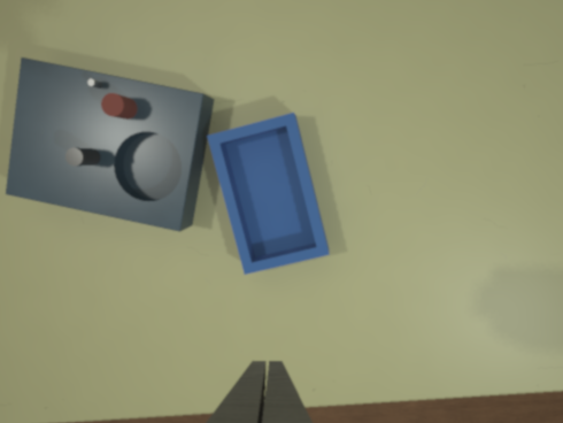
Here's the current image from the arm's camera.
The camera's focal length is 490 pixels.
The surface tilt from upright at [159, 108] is 90 degrees.
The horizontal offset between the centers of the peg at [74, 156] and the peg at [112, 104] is 0.041 m.
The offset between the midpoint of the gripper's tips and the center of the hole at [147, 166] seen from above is 0.115 m.
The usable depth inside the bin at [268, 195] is 0.019 m.
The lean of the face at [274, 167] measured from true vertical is 90 degrees.
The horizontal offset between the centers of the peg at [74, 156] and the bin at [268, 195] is 0.122 m.
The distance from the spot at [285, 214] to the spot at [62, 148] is 0.158 m.
